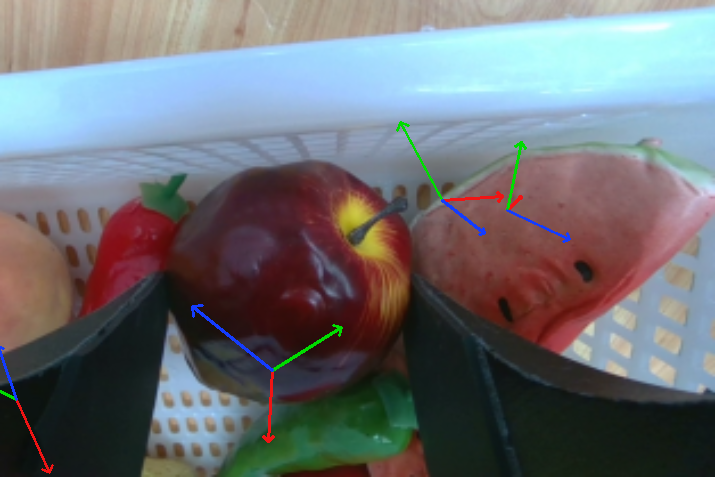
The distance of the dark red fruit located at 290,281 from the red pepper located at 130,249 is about 6.3 cm.
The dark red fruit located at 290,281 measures 7.0 cm across.
